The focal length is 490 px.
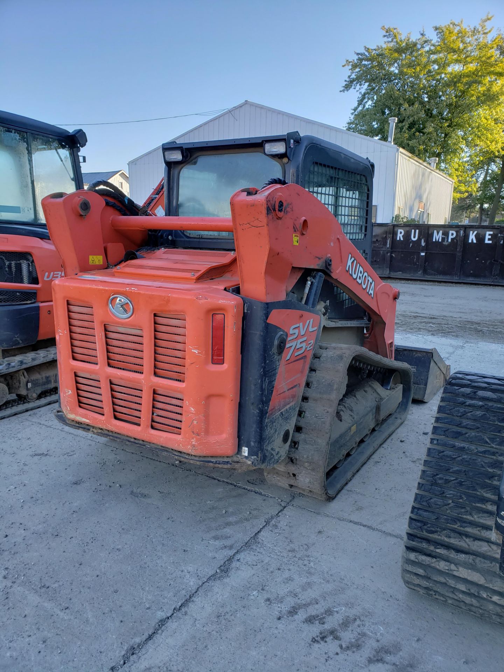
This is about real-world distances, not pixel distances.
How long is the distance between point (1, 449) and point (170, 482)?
150cm

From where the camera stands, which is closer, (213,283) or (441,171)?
(213,283)

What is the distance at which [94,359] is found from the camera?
9.47ft

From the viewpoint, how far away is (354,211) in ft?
13.2

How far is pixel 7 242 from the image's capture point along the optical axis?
450 cm

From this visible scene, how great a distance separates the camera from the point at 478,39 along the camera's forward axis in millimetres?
31969

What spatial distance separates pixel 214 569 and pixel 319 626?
62 cm

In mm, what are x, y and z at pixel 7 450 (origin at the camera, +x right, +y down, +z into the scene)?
(-1928, 904, 3883)

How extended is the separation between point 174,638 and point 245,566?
1.83 feet

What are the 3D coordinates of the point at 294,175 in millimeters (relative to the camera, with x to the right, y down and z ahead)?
(274, -1035, 3168)

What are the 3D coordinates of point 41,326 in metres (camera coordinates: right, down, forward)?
(-2.06, -0.09, 4.82)

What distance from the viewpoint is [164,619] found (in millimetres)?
2213

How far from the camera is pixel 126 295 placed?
8.63 ft

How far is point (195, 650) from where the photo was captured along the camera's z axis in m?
2.05

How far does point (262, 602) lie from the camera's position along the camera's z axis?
233 cm

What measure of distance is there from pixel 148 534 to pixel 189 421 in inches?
30.6

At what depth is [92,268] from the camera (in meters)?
3.22

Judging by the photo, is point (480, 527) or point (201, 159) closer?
point (480, 527)

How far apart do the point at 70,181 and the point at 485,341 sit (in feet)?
21.7

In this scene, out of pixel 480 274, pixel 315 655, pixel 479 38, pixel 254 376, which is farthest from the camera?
pixel 479 38

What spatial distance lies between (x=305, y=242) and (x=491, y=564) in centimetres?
178

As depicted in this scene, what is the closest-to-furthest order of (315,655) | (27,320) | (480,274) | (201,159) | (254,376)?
(315,655), (254,376), (201,159), (27,320), (480,274)
